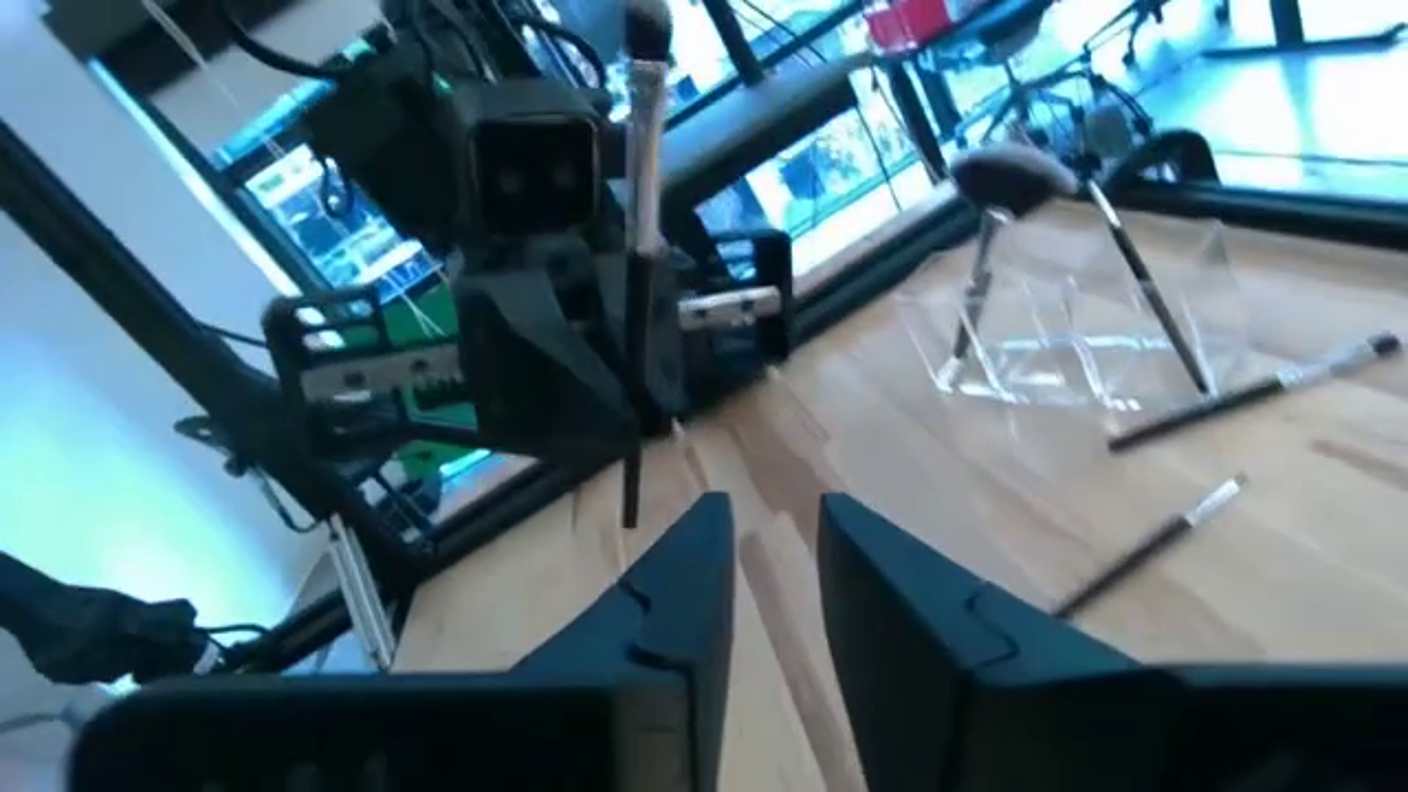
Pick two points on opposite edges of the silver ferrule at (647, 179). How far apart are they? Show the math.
Real size ≈ 3.9 cm
Edges: (647, 62), (647, 254)
Size in pixels = 254 - 62 = 192 px
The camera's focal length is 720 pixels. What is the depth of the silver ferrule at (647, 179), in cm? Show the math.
Distance from the camera = focal length · real size / size in pixels = 720 · 3.9 / 192 = 14.6 cm
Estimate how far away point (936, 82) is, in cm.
338.0
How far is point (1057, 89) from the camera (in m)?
3.00
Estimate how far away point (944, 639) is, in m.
0.06
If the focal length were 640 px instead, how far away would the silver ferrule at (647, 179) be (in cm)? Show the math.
Distance from the camera = focal length · real size / size in pixels = 640 · 3.9 / 192 = 13.0 cm
